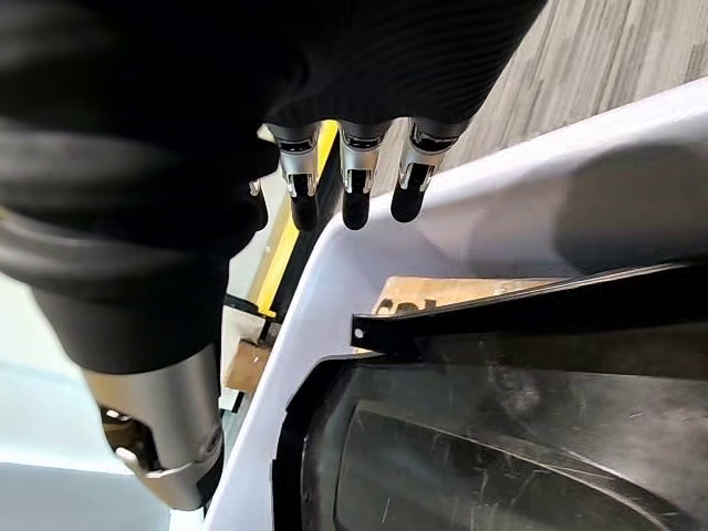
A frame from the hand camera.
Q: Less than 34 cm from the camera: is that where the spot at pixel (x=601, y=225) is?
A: Yes
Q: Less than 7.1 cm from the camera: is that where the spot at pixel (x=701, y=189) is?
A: No
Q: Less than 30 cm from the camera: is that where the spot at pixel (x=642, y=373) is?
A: Yes
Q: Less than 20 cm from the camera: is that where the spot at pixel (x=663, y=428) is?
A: Yes
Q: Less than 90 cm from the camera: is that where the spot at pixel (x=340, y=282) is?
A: Yes
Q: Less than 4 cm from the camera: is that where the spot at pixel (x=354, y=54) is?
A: No
